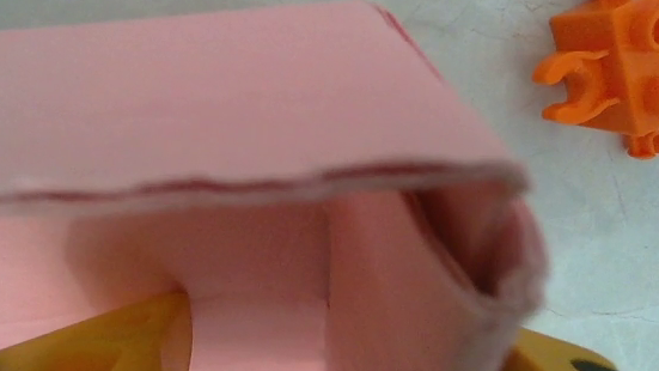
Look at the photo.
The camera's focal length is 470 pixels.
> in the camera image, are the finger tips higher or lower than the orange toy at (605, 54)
Lower.
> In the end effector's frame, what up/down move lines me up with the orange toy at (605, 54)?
Up 1.7 inches.
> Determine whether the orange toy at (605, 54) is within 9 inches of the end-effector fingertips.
Yes.
